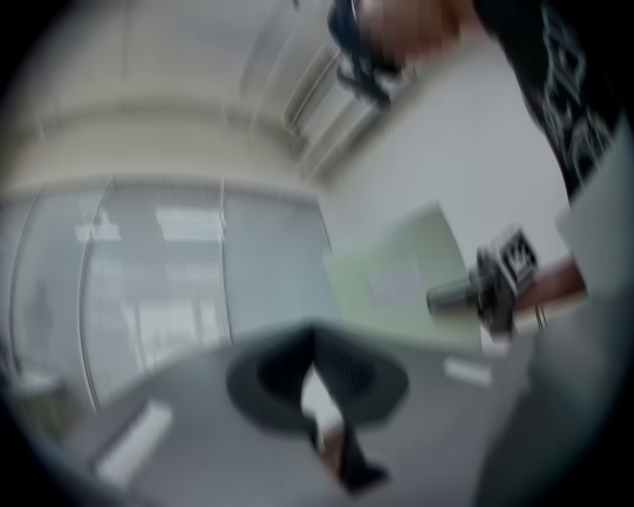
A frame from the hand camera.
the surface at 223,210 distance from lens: 1.1 metres
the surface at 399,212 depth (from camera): 1.3 metres
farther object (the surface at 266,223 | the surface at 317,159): the surface at 317,159
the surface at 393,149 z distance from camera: 1.3 metres
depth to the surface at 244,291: 1.0 metres
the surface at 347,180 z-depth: 1.8 metres
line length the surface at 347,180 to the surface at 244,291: 1.7 metres
